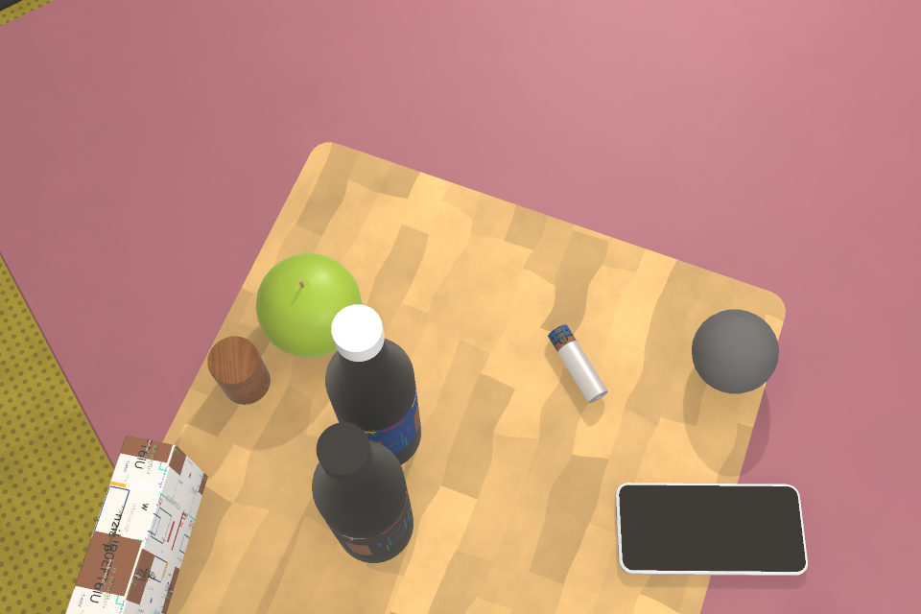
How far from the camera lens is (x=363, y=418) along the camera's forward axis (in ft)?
2.18

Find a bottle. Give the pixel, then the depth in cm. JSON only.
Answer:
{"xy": [373, 382], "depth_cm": 63.8}

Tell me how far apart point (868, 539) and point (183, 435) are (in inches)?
21.27

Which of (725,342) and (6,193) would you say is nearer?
(725,342)

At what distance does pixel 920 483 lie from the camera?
2.598ft

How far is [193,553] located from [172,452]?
0.365 ft

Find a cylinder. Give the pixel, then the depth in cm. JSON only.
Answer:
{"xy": [239, 369], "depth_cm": 76.9}

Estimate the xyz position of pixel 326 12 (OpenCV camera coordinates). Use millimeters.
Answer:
(-128, -280, 963)

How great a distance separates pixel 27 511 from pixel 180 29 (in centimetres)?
106.2

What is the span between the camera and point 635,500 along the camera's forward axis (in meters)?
0.78

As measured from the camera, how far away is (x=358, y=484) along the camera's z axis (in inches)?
23.15

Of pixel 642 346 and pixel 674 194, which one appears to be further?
pixel 674 194

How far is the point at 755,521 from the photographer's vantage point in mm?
772

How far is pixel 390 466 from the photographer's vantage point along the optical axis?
0.64 m

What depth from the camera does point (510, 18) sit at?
0.96 metres

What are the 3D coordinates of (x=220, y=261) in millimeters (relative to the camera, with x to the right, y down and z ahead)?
(-206, -39, 864)

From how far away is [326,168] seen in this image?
2.947 ft

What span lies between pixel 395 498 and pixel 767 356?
0.32 metres

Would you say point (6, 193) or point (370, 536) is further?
point (6, 193)
